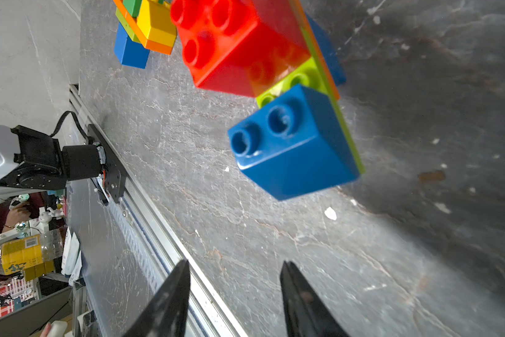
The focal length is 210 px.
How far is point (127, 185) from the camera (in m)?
0.374
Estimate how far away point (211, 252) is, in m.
0.232
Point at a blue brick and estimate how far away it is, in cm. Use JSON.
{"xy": [289, 144], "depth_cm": 6.3}
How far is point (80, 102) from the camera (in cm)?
53.5
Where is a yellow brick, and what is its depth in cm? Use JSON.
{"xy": [155, 23], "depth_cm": 22.1}
